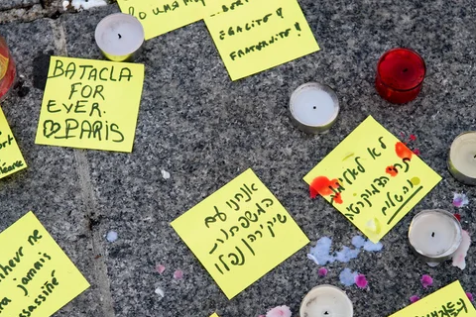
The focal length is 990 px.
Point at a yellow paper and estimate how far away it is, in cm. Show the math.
Location: (372, 178)
Edge pixels: (311, 169), (430, 189)
Size in pixels = √((430 - 311)² + (189 - 169)²) = 121 px
Actual size ≈ 9.6 cm
Depth = focal length · actual size / size in pixels = 990 · 9.6 / 121 = 78.5 cm
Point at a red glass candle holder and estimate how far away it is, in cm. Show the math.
Location: (400, 75)
Edge pixels: (392, 102), (408, 49)
Size in pixels = √((408 - 392)² + (102 - 49)²) = 55 px
Actual size ≈ 4.5 cm
Depth = focal length · actual size / size in pixels = 990 · 4.5 / 55 = 81.0 cm
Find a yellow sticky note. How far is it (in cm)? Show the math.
Location: (240, 233)
Edge pixels: (182, 239), (298, 227)
Size in pixels = √((298 - 182)² + (239 - 227)²) = 117 px
Actual size ≈ 9.1 cm
Depth = focal length · actual size / size in pixels = 990 · 9.1 / 117 = 77.0 cm
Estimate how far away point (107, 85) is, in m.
0.812
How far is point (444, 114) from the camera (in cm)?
81.0
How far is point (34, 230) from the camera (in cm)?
78.2
